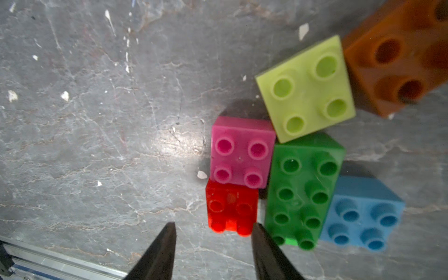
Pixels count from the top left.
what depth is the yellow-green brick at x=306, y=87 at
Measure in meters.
Approximately 0.065 meters
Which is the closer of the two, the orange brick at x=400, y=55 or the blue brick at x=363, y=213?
The orange brick
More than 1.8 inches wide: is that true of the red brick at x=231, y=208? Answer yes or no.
No
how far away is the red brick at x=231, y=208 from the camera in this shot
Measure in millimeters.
Approximately 95 millimeters
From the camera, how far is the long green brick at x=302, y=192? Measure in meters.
Approximately 0.082 meters
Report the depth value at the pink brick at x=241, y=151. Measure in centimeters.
Approximately 8.1 centimeters
